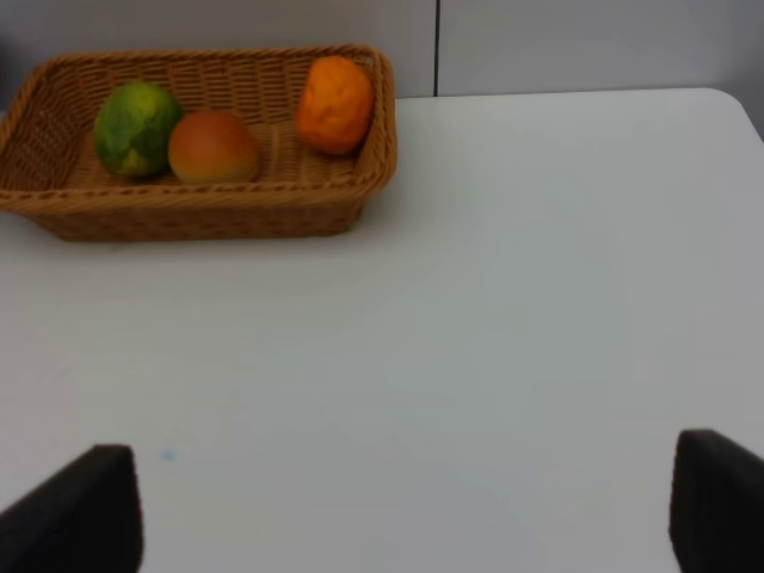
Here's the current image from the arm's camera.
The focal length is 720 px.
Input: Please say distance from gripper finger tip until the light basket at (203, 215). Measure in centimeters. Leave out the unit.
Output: 42.3
